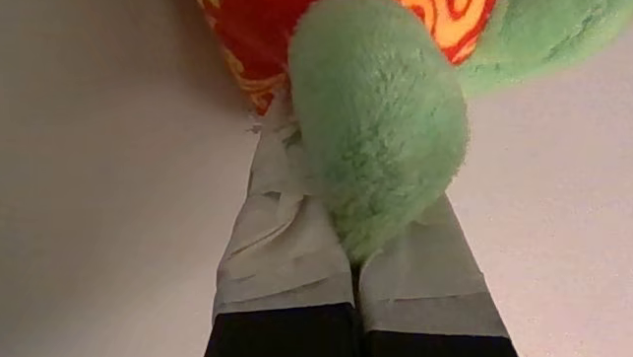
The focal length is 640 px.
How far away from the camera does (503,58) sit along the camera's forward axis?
0.15m

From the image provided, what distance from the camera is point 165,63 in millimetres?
157

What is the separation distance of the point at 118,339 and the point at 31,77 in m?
0.06

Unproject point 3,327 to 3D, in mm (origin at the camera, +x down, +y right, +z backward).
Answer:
(30, -63, -127)

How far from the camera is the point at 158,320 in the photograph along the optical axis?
0.14 meters

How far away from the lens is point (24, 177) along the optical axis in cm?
13.4

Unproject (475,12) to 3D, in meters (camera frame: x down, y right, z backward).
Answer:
(-0.035, 0.034, -0.136)

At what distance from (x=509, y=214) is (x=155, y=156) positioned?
0.12 metres

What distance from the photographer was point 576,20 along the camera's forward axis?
0.14 metres

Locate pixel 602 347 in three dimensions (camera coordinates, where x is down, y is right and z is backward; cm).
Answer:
(5.5, 9.4, -22.3)

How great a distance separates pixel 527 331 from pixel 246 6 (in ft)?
0.46

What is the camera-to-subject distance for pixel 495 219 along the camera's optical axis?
0.21 metres

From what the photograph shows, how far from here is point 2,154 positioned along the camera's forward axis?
5.22 inches

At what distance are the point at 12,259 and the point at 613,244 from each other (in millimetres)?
201

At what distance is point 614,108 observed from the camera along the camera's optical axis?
25.8 cm

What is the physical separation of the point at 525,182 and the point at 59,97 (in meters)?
0.15

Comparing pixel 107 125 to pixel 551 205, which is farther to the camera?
pixel 551 205

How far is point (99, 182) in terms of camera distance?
0.468 feet

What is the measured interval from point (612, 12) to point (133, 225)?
11.8 cm
